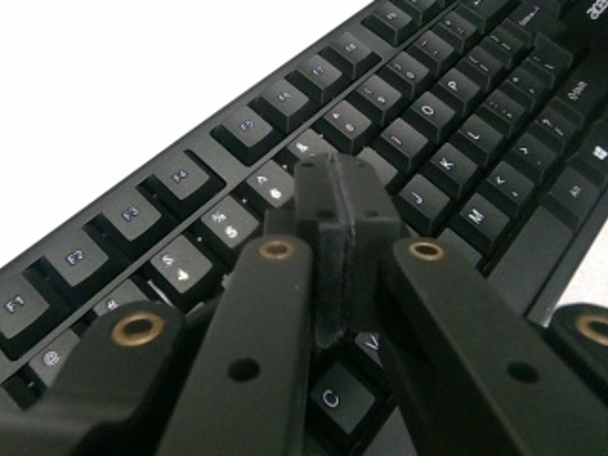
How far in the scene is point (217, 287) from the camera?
4.62 inches

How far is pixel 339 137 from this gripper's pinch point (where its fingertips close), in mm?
45

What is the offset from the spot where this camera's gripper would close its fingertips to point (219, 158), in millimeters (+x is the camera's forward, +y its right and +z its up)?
(28, -32, 18)

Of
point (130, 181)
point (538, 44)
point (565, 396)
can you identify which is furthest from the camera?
point (538, 44)

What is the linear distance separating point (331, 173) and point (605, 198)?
120mm

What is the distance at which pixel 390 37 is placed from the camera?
17.0 cm

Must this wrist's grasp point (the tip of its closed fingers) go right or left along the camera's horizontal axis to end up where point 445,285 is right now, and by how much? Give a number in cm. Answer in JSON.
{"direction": "right", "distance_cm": 1.9}

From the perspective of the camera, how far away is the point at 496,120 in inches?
6.14

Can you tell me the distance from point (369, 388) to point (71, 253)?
90 mm

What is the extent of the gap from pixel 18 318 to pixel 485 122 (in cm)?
16.2

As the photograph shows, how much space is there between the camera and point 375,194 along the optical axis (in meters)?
0.088

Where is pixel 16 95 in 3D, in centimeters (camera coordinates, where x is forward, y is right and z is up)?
(15.9, -11.2, 5.2)

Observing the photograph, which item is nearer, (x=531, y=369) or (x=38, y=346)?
(x=531, y=369)

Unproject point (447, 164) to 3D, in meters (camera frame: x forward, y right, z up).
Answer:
(0.143, 0.050, 0.022)

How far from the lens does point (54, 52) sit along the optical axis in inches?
6.72

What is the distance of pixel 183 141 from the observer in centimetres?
13.7

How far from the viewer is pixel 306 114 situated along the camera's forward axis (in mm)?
148

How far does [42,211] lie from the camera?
0.139 metres

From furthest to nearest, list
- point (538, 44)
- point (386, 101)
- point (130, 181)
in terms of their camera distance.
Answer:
1. point (538, 44)
2. point (386, 101)
3. point (130, 181)

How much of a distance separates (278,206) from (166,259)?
3.6cm

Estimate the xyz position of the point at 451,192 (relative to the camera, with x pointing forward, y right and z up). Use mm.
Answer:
(141, 50, 12)

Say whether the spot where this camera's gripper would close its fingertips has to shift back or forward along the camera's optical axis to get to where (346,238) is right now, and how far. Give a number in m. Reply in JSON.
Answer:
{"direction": "back", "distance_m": 0.027}

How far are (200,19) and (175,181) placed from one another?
0.340 ft

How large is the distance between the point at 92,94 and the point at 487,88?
0.158 m

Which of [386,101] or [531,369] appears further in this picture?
[386,101]

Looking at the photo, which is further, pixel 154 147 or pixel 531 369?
pixel 154 147

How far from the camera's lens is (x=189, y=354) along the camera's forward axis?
0.063 m
